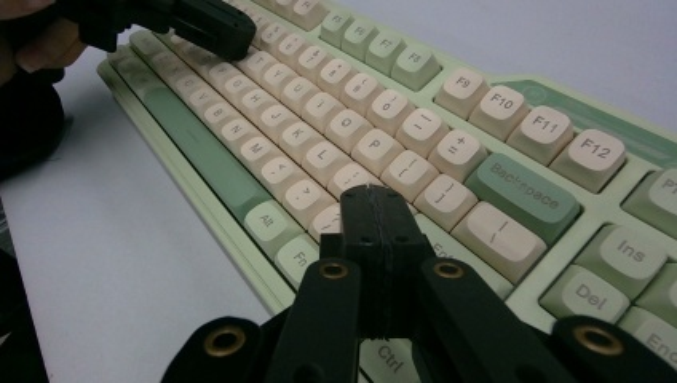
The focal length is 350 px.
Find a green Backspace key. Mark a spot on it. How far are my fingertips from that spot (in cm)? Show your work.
Where the fingertips would meet: pixel (365, 211), depth ≈ 11.2 cm
Green Backspace key: pixel (521, 192), depth ≈ 12.3 cm
Ahead = object depth - fingertip depth = 12.3 - 11.2 = 1.1 cm
Right of the fingertips ≈ 5.6 cm
Down from the fingertips ≈ -0.6 cm
Total distance = √(ahead² + right² + down²) = √(1.1² + 5.6² + (-0.6)²) = 5.7 cm
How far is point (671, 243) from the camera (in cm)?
11.0
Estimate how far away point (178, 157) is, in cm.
18.1
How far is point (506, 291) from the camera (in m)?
0.115
